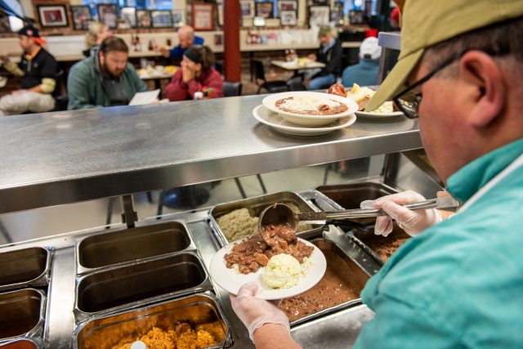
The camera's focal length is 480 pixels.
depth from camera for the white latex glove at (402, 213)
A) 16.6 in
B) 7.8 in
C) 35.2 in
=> C
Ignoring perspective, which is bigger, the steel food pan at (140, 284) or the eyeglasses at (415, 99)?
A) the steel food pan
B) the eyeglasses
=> A
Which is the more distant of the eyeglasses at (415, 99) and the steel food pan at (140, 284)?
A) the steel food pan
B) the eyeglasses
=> A
